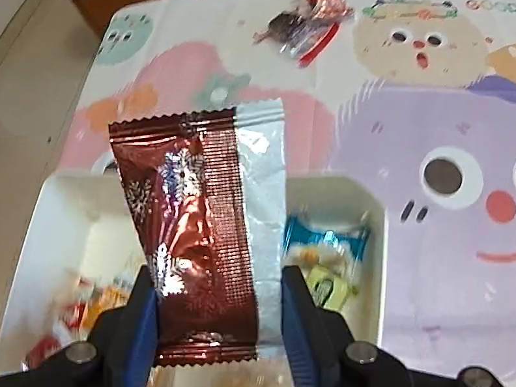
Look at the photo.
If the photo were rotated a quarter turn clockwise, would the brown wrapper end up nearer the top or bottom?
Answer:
Top
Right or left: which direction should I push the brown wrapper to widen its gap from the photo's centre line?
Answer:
Left
